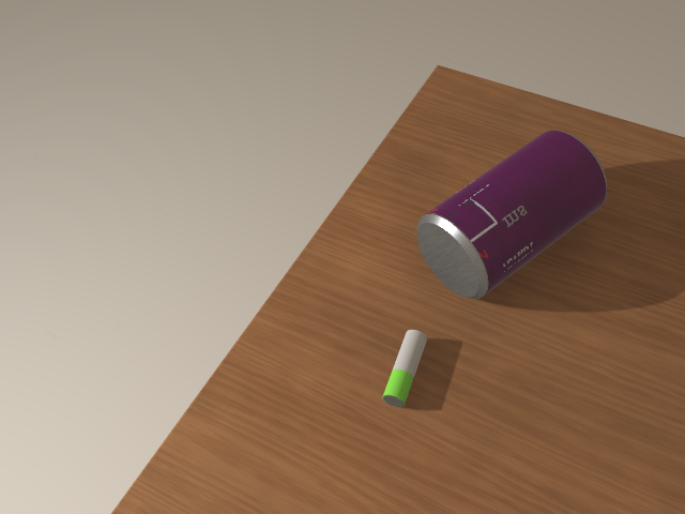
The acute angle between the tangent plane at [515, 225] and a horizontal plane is 42 degrees.
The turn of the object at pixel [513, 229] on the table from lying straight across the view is 39 degrees.
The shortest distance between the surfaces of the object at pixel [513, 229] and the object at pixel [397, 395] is 4.0 centimetres.
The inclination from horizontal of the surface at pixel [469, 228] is 14 degrees.
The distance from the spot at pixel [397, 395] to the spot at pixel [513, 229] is 12.8 centimetres.
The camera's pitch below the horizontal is 52 degrees.
